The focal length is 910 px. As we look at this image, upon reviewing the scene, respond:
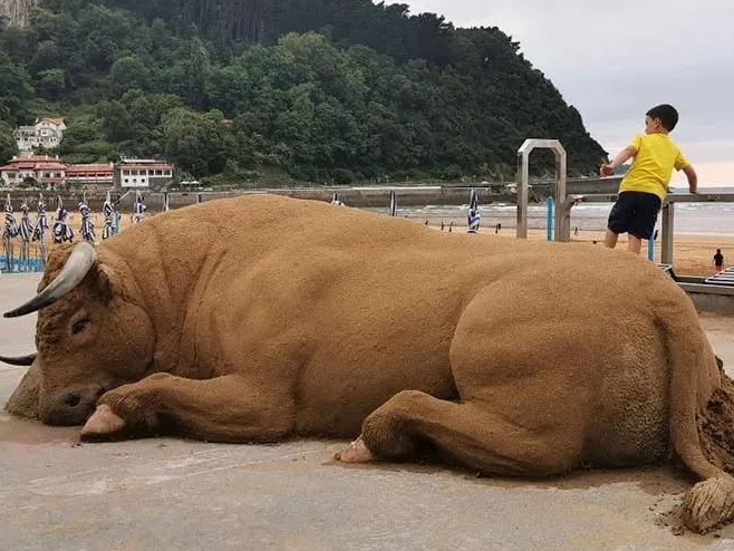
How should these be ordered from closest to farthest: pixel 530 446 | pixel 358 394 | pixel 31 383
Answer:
1. pixel 530 446
2. pixel 358 394
3. pixel 31 383

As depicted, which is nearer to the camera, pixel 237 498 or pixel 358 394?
pixel 237 498

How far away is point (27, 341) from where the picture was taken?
31.0ft

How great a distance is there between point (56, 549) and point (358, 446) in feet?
5.54

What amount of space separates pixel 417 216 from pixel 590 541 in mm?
39942

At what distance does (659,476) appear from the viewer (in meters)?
4.46

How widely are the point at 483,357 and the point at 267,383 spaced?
1.39 meters

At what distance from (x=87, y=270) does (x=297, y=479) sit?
1.98 metres

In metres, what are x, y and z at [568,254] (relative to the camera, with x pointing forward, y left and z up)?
(5.03, -1.11, 0.11)

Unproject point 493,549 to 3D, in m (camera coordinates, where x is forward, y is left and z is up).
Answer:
(3.54, -0.49, -1.07)

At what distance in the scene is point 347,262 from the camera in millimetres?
5556

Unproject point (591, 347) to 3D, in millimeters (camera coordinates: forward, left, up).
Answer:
(4396, -1089, -349)

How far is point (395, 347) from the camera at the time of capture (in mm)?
5049

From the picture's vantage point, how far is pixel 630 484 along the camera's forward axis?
4351 millimetres

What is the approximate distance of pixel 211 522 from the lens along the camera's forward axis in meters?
3.87

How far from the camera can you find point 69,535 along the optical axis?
3.72m

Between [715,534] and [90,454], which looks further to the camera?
[90,454]

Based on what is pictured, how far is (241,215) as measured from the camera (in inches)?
248

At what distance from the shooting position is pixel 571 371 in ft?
14.3

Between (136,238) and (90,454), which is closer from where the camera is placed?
(90,454)

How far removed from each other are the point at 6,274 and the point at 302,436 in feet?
49.4

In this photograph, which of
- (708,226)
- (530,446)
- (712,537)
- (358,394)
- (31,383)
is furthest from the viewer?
(708,226)

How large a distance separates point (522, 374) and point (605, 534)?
95cm
